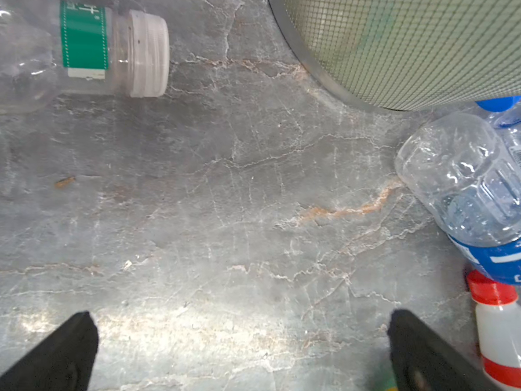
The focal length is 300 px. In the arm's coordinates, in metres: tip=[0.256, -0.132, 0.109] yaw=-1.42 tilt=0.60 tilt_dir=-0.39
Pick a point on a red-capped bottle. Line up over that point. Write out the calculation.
Red-capped bottle: pixel (519, 366)
Spot straight below the gripper: (180, 254)
Error right in the picture ≈ 0.257 m
Error up in the picture ≈ -0.094 m
Picture right, in the arm's axes = (cos(yaw), sin(yaw)) = (cos(-1.42), sin(-1.42)) = (0.150, -0.989)
Picture up, in the arm's axes = (-sin(yaw), cos(yaw)) = (0.989, 0.150)
Move = error right · picture right + error up · picture up = 0.257 · (0.150, -0.989) + (-0.094) · (0.989, 0.150) = (-0.054, -0.268) m
Target = tip + move = (0.256, -0.132) + (-0.054, -0.268) = (0.202, -0.400) m
Distance to move = √((-0.054)² + (-0.268)²) = 0.273 m
Lined up before the move (within 0.02 m)? 0.273 ≥ 0.02, so no
